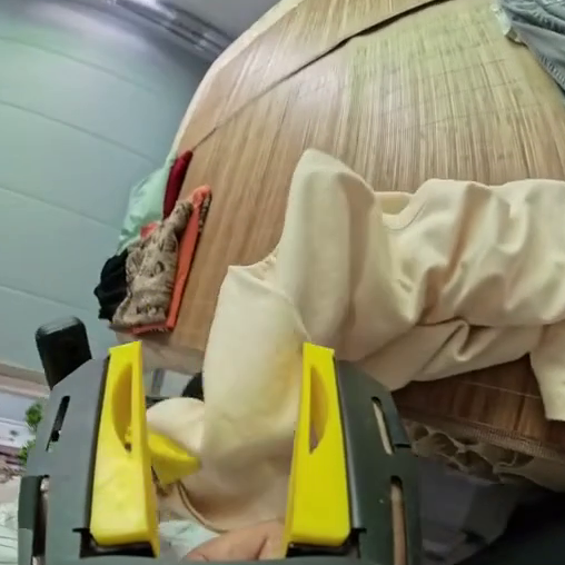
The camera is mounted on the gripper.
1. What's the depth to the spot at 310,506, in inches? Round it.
Around 2 in.
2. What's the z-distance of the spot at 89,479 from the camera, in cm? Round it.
Depth: 5 cm.
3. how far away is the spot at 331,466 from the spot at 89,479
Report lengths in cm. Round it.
About 6 cm, straight-line.
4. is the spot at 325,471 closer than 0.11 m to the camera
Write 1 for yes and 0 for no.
1
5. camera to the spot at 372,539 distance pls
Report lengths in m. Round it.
Estimated at 0.05 m.
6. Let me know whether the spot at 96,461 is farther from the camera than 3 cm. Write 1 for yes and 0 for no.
1
